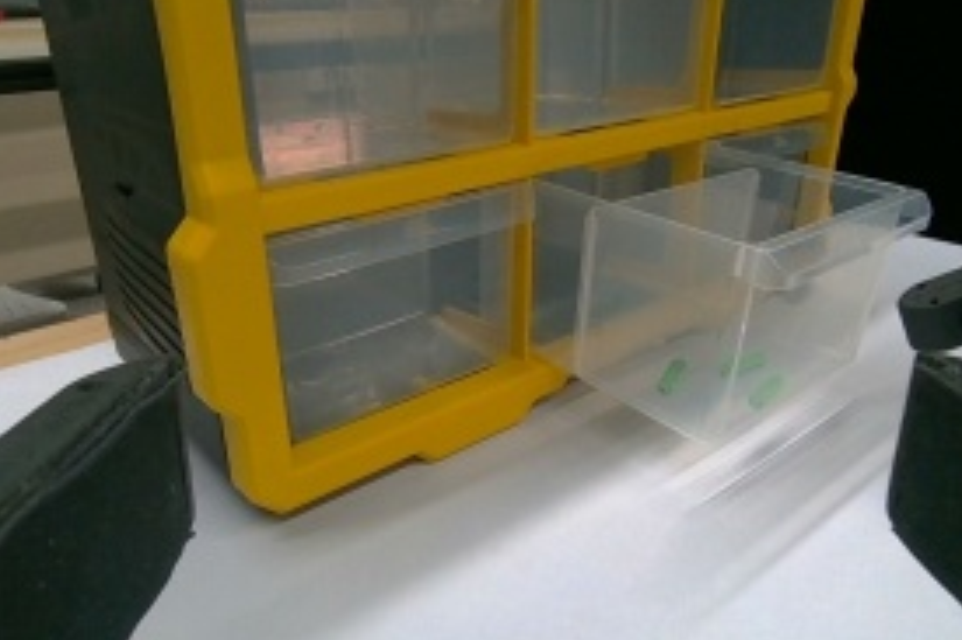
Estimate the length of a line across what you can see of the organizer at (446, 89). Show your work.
Actual size ≈ 31.5 cm
Edges: (92, 215), (900, 215)
Size in the image = 900 - 92 = 808 px
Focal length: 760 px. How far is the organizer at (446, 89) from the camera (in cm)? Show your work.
Depth = focal length × actual size / size in the image = 760 × 31.5 / 808 = 29.6 cm
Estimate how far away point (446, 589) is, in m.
0.247
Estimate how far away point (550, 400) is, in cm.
35.7
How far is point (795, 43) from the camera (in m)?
0.409
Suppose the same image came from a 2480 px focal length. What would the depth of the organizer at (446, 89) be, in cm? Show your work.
Depth = focal length × actual size / size in the image = 2480 × 31.5 / 808 = 96.7 cm
